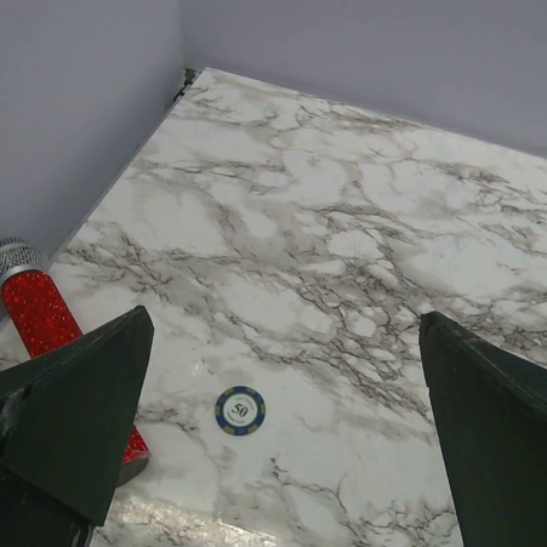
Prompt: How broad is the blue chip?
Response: 3.9 centimetres

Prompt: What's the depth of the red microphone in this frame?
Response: 38.1 centimetres

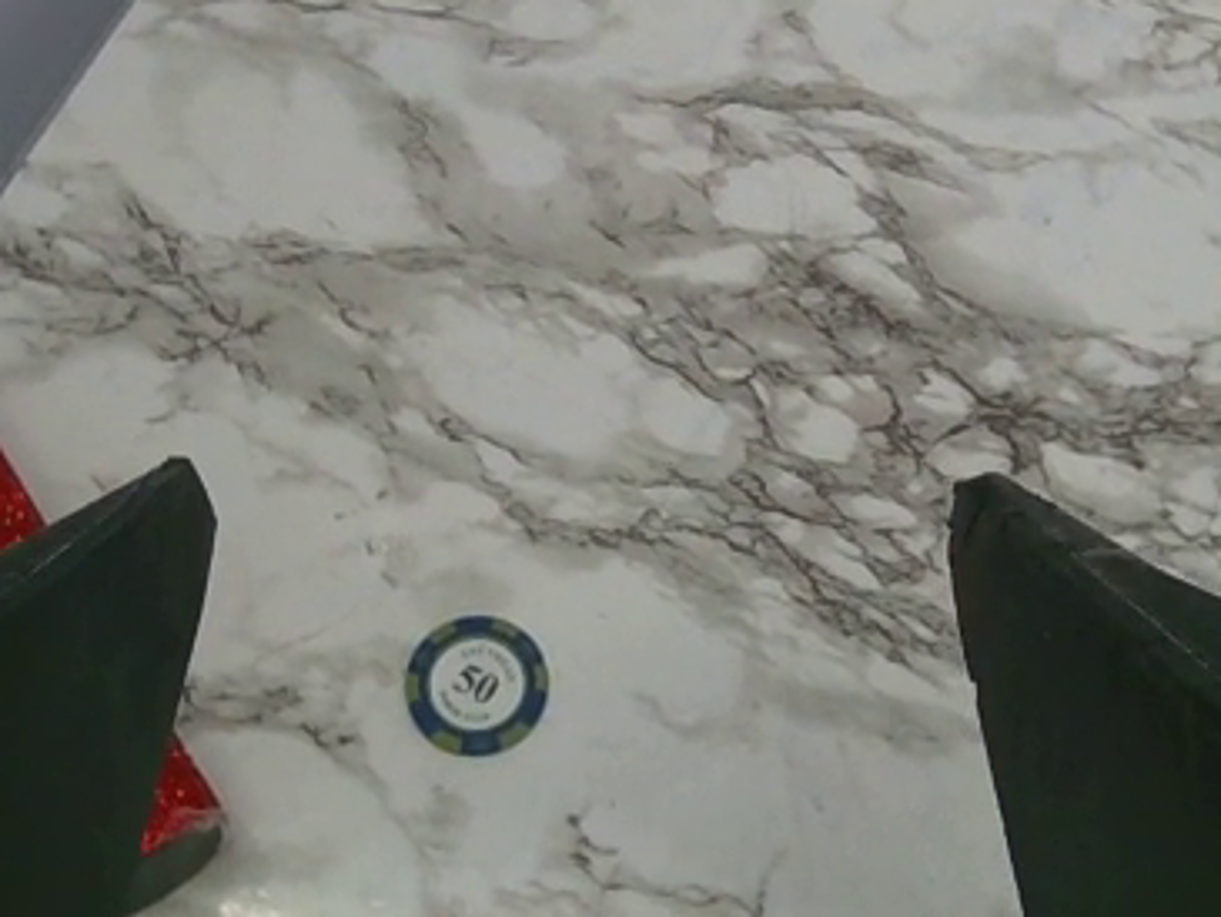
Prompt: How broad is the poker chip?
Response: 3.9 centimetres

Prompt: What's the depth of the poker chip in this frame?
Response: 36.9 centimetres

